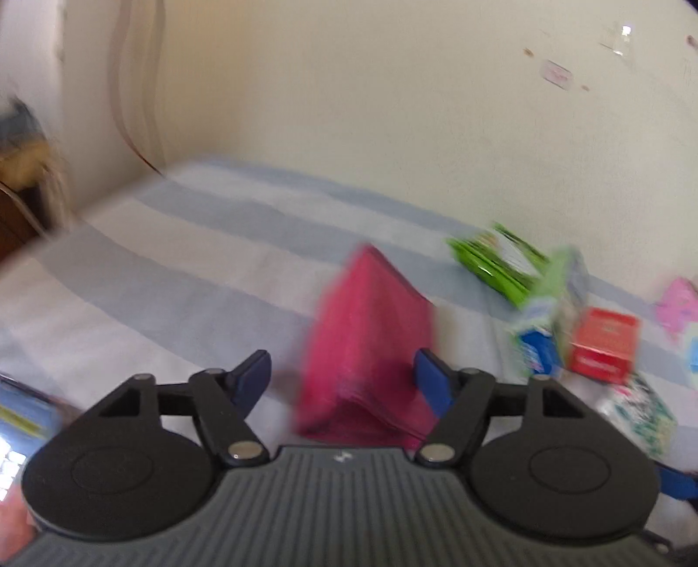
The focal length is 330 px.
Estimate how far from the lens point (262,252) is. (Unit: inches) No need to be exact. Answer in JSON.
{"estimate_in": 10}

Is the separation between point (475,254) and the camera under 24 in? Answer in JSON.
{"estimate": true}

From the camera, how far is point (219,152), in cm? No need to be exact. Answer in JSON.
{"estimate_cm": 40}

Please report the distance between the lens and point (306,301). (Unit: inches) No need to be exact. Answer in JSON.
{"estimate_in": 9}

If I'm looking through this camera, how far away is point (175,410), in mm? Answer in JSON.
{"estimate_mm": 84}

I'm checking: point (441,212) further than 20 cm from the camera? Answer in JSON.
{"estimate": true}

